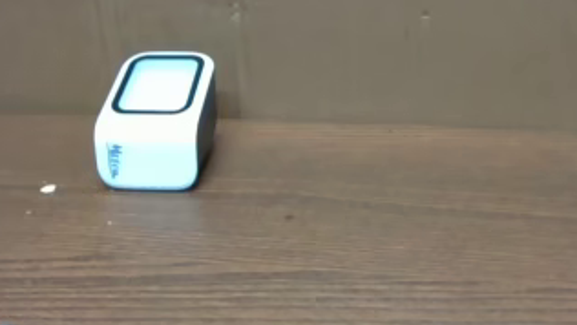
Is the distance from the camera to pixel (475, 130) smaller than the distance from the camera to pixel (466, 260)?

No

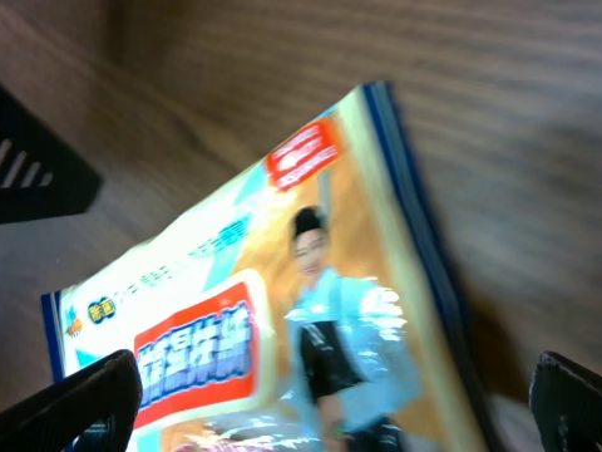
Is the distance from the camera to pixel (228, 317) smaller than the distance from the camera to pixel (70, 112)?

Yes

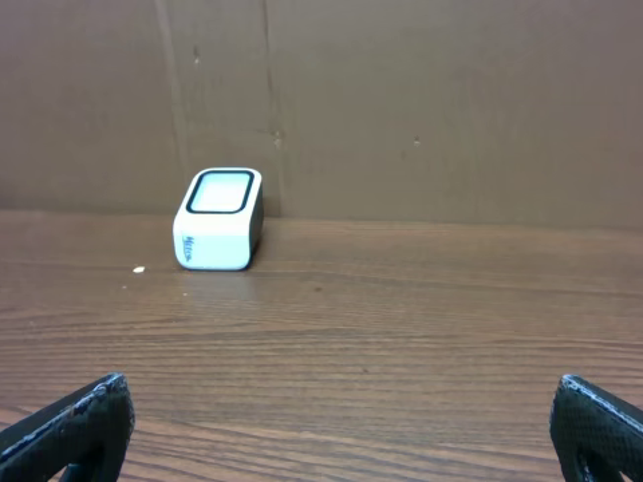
Is the distance from the camera to pixel (464, 391) smaller than the distance from the camera to pixel (553, 252)?

Yes

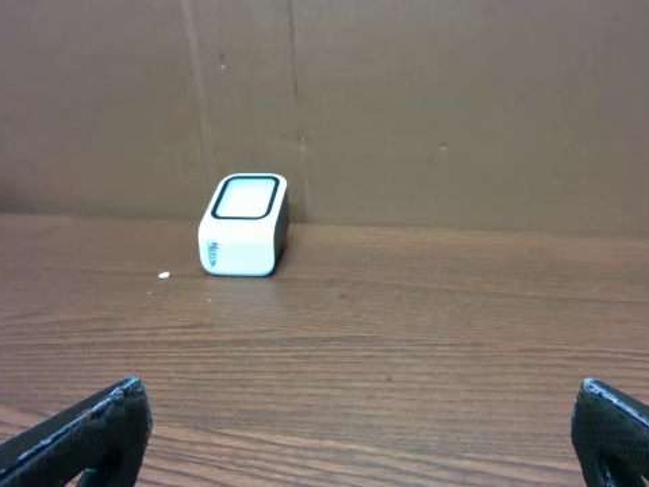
Is the distance from the camera to pixel (56, 300) smaller than the distance from the camera to pixel (364, 422)?

No

